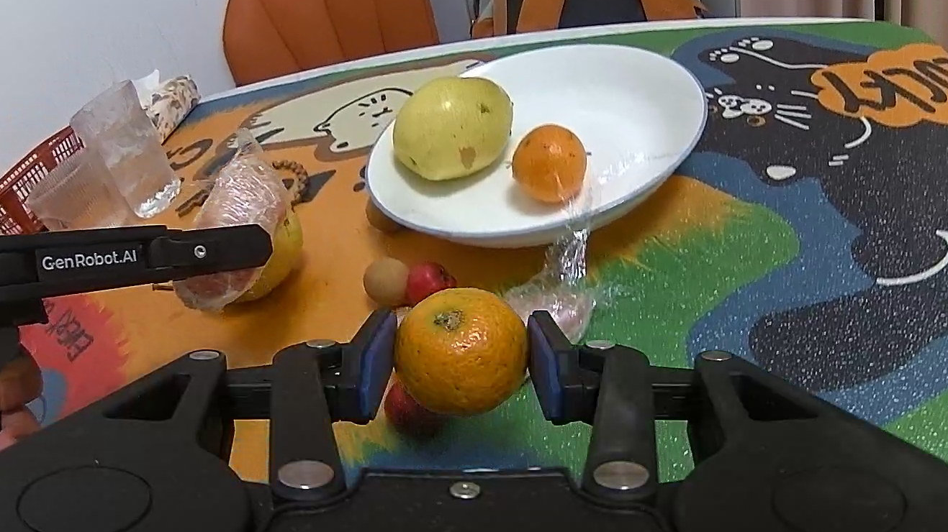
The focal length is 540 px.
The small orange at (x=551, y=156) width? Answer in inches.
1.6 in.
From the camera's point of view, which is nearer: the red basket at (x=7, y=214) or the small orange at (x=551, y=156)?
The small orange.
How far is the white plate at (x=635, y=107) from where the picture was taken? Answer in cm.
33.4 cm.
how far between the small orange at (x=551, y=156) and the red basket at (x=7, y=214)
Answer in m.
0.684 m.
